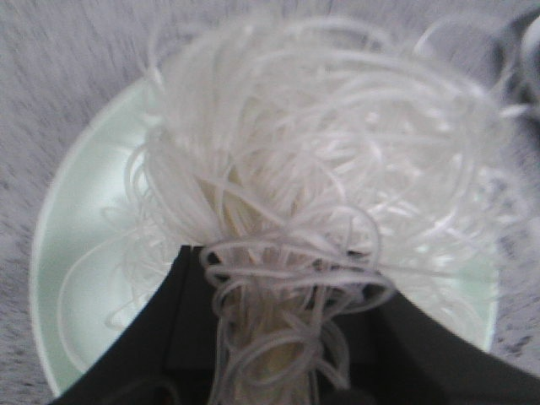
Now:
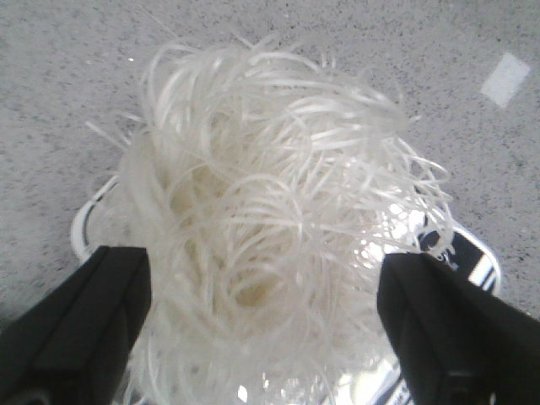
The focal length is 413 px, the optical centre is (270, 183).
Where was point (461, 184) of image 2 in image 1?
out of view
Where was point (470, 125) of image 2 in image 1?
out of view
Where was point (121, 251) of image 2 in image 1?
on the gripper
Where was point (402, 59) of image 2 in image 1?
out of view
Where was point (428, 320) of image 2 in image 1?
on the gripper
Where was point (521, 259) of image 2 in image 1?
out of view
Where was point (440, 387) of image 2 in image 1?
on the gripper
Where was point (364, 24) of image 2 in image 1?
out of view
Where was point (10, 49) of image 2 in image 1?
out of view
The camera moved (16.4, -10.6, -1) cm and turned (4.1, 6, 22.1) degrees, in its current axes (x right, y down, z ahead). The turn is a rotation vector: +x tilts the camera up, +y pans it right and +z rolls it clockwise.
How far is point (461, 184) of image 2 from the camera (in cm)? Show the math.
Match in image 1: out of view, so can't triangulate
Estimated depth ≈ 26.8 cm
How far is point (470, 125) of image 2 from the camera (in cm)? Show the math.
Match in image 1: out of view, so can't triangulate
Estimated depth ≈ 28.0 cm
